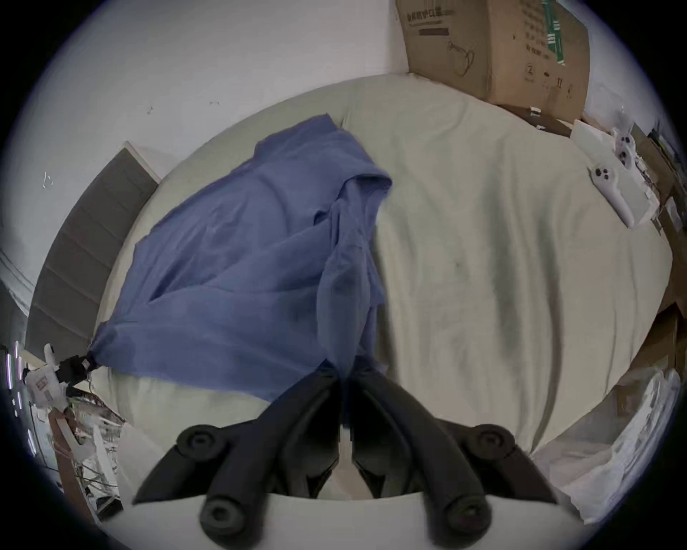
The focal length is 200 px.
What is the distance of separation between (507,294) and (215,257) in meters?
0.31

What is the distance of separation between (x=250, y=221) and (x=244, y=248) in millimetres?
44

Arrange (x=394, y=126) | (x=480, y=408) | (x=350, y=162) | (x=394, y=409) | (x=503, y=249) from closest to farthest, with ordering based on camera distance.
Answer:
(x=394, y=409)
(x=480, y=408)
(x=503, y=249)
(x=350, y=162)
(x=394, y=126)

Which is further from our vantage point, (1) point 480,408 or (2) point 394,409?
(1) point 480,408

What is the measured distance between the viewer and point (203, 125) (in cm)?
67.1

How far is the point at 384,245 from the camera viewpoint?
0.570ft

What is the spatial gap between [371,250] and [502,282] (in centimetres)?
11.6

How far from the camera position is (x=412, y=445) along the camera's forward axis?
43 mm

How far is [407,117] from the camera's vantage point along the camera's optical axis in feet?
0.96

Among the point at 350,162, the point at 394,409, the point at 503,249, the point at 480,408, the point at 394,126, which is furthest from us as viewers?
the point at 394,126

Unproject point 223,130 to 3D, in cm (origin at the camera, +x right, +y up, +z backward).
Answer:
(-60.2, 72.9, -73.5)

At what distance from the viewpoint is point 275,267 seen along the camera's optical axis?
0.19m

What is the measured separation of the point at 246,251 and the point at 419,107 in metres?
0.43

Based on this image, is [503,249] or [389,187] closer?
[503,249]

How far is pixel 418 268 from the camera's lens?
158 millimetres

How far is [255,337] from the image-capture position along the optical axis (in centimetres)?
16.2

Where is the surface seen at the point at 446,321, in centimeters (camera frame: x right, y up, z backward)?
(7.5, -3.3, -13.4)

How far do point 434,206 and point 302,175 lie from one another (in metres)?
0.17

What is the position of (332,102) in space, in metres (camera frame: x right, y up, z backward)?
(-0.031, 0.492, -0.441)

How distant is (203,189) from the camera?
0.33 meters

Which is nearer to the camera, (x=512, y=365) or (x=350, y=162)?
(x=512, y=365)

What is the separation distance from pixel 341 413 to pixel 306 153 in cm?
31.9

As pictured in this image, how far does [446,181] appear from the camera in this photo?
0.20 m
